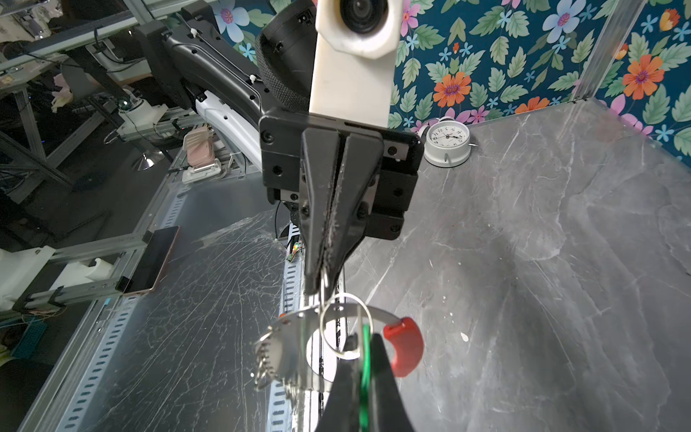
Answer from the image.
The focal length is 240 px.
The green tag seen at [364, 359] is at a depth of 0.08 m.
